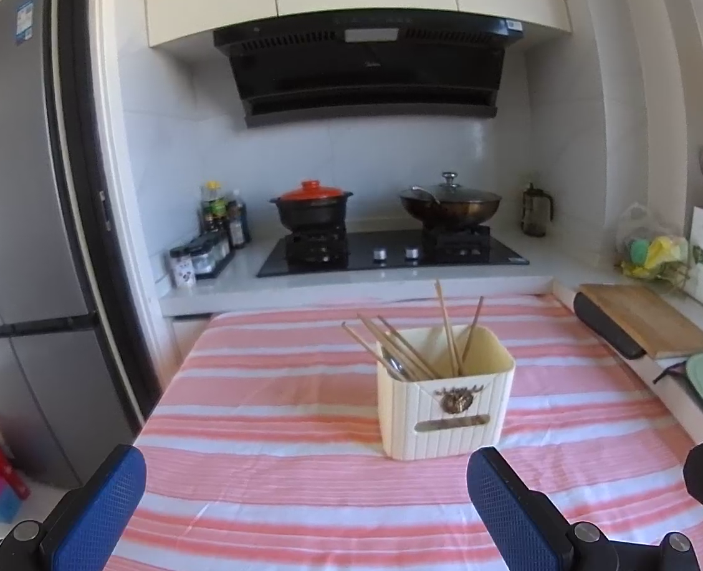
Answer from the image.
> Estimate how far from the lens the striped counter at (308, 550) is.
approximately 13 inches
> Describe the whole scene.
A kitchen is seen from behind a gripper, with a cream container of utensils standing on a pink and white striped cloth. Behind it, a black pot with a red lid and a lidded pan sit on a black stove beneath a dark range hood. Bottles and jars are grouped to the left of the stove, and a wooden board lies on the right.
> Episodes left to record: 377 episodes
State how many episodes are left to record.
There are 377 episodes left to record.
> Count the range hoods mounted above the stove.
There is one range hood above the stove.
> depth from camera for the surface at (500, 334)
approximately 29 inches
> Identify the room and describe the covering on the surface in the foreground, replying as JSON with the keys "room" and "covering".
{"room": "kitchen", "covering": "pink and white striped cloth"}
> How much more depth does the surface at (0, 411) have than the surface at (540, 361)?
approximately 14 inches
